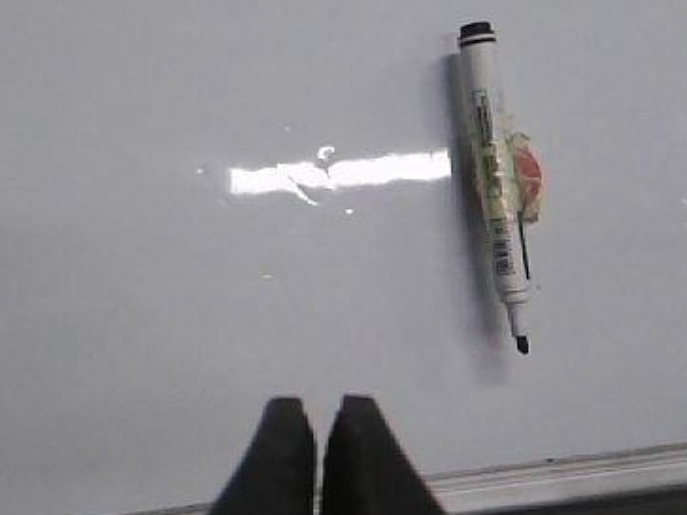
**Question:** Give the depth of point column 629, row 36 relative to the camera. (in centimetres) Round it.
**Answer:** 40

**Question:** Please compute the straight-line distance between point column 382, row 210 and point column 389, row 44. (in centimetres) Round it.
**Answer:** 7

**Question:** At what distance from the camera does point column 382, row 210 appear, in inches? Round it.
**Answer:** 15

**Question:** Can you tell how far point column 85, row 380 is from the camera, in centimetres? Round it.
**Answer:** 37

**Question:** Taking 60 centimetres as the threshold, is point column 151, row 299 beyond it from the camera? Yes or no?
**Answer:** no

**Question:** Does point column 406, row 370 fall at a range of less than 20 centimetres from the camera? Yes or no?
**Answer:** no

